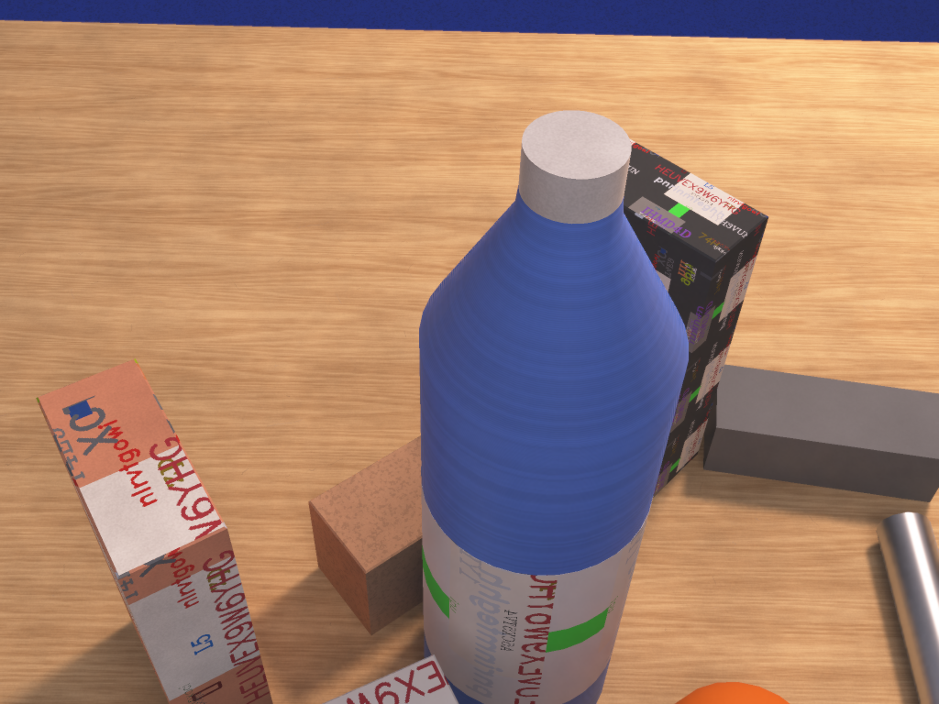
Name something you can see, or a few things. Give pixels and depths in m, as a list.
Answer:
- box (159,537): 0.376 m
- bottle (544,425): 0.333 m

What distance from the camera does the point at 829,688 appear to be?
532 millimetres

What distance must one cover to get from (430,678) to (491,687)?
3.9 cm

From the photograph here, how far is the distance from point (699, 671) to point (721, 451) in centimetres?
12.1

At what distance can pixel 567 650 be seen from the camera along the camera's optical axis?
17.38 inches

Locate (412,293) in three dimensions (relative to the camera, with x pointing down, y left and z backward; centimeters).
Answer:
(-3.6, 3.6, -69.8)

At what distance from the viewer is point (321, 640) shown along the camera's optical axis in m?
0.542

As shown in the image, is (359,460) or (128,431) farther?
(359,460)

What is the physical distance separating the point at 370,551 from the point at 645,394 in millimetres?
209

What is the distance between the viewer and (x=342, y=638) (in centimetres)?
54.3

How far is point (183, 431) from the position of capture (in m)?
0.623

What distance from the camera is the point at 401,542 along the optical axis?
0.509m

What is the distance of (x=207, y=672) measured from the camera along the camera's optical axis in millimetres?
438

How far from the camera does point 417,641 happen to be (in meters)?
0.543

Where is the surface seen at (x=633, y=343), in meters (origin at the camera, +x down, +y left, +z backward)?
(-0.003, -0.049, -0.331)

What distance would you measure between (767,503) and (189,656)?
1.057ft

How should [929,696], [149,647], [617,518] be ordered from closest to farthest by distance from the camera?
[617,518]
[149,647]
[929,696]

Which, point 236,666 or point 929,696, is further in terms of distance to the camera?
point 929,696
